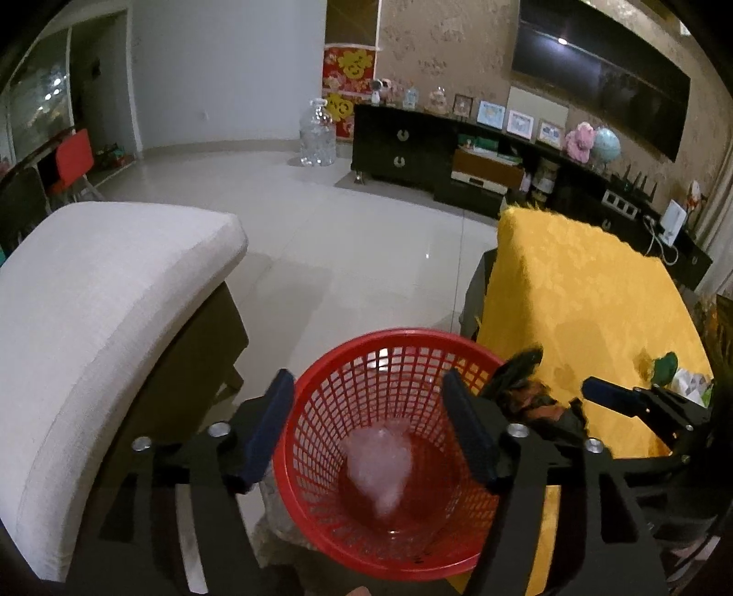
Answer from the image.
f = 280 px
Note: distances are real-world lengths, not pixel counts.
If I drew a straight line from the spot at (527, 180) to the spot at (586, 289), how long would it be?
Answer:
124.7 centimetres
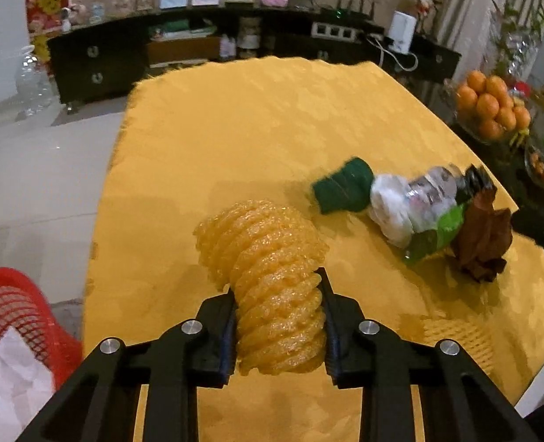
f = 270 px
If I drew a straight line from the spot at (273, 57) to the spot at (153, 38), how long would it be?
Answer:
86.7 centimetres
